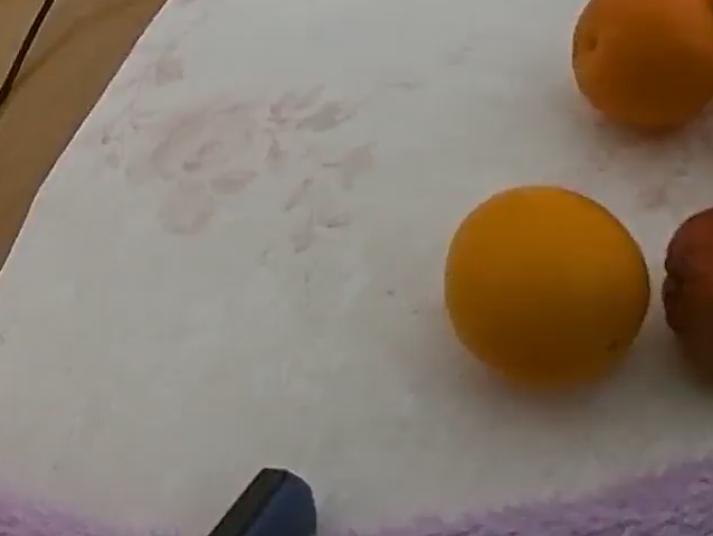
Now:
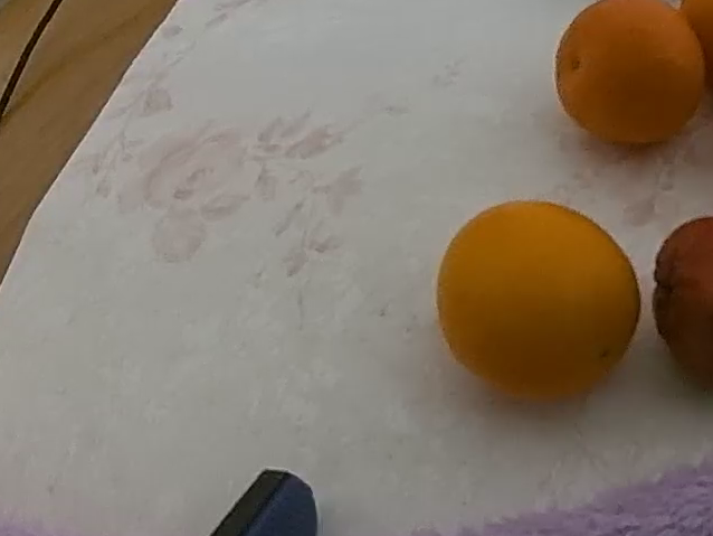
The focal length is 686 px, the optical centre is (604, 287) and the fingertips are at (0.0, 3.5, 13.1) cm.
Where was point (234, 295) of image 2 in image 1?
[241, 272]
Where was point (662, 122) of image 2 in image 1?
[678, 107]
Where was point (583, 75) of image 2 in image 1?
[600, 56]
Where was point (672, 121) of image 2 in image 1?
[689, 106]
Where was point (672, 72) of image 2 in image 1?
[690, 57]
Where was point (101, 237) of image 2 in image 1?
[109, 210]
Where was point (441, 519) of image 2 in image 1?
[444, 505]
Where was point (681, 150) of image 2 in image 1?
[697, 135]
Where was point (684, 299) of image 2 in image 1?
[694, 294]
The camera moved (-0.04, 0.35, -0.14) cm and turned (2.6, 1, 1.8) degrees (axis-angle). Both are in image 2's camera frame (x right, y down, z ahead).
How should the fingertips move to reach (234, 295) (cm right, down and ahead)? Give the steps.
Match in image 1: (241, 272)
Lens distortion: too large to triangulate
Depth ≈ 13.6 cm
Right of the camera ≈ -8.2 cm
Down from the camera ≈ 0.2 cm
From the fingertips = (right, down, depth) − fingertips = (-8.2, 0.2, 13.6) − (0.0, 3.5, 13.1) = (-8.2, -3.3, 0.5) cm
Is that point where the fingertips would close? no
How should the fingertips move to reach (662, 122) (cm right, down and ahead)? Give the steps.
Match in image 1: (678, 107)
Lens distortion: too large to triangulate
Depth ≈ 15.0 cm
Right of the camera = (x − centre x) × depth ÷ focal length = (662 − 604) × 15.0 ÷ 686 = 1.3 cm
Down from the camera = (y − centre y) × depth ÷ focal length = (122 − 287) × 15.0 ÷ 686 = -3.6 cm
From the fingertips = (right, down, depth) − fingertips = (1.3, -3.6, 15.0) − (0.0, 3.5, 13.1) = (1.3, -7.1, 1.9) cm
Is that point where the fingertips would close? no
